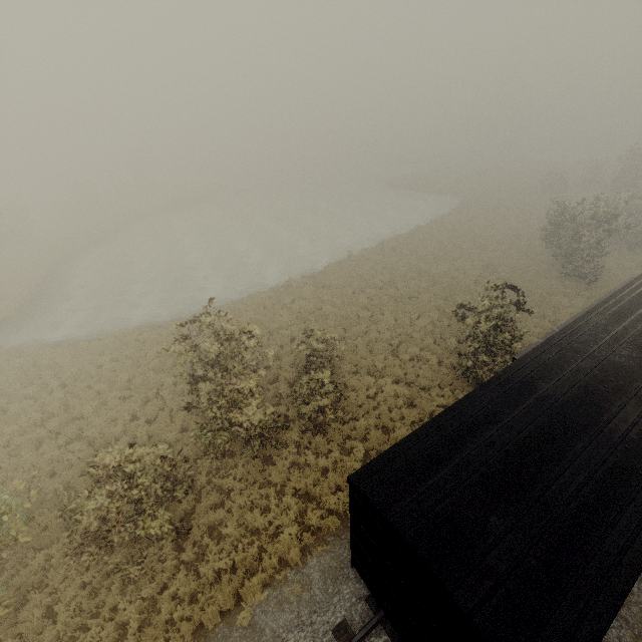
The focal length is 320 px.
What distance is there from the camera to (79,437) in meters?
13.9

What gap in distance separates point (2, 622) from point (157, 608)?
3840 millimetres

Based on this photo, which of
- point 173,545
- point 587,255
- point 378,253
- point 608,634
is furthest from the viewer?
point 378,253

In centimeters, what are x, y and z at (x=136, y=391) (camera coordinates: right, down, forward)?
(-886, 340, 1545)

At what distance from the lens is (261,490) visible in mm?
11008

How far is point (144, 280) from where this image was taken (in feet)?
93.8

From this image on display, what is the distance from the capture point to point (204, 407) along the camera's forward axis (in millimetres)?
11133

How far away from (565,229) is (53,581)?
3173 centimetres

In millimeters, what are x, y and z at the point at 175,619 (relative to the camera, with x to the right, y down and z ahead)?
(-3822, 7815, 8406)

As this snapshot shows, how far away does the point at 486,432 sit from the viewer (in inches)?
247

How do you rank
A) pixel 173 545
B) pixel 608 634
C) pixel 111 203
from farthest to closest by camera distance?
pixel 111 203
pixel 173 545
pixel 608 634

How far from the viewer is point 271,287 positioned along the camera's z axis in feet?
83.5

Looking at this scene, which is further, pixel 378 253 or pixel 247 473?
pixel 378 253

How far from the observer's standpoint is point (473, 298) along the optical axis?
21.4 meters

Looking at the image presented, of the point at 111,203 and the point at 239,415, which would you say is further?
the point at 111,203

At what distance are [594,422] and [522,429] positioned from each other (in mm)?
1445

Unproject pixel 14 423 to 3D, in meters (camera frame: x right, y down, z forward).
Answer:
(-13.93, 4.67, 14.59)

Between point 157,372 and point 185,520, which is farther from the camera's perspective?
point 157,372

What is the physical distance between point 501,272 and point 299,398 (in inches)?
774
